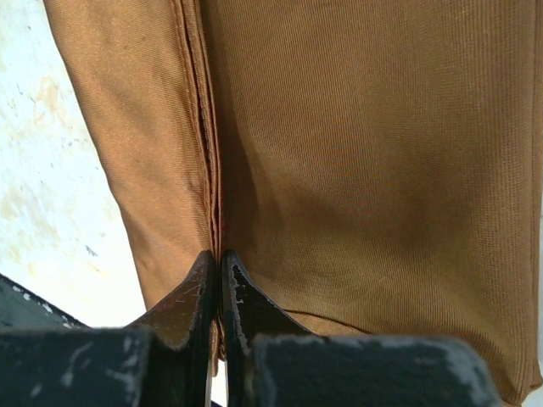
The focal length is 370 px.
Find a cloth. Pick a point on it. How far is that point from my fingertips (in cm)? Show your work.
Where the fingertips would meet: pixel (220, 256), depth ≈ 14.9 cm
Cloth: pixel (316, 129), depth ≈ 12.1 cm
Ahead = object depth - fingertip depth = 12.1 - 14.9 = -2.8 cm
Right of the fingertips ≈ 3.2 cm
Down from the fingertips ≈ -4.6 cm
Distance = √(ahead² + right² + down²) = √((-2.8)² + 3.2² + (-4.6)²) = 6.3 cm
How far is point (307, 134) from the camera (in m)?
0.123
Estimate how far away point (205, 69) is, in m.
0.126
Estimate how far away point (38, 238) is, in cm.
27.4
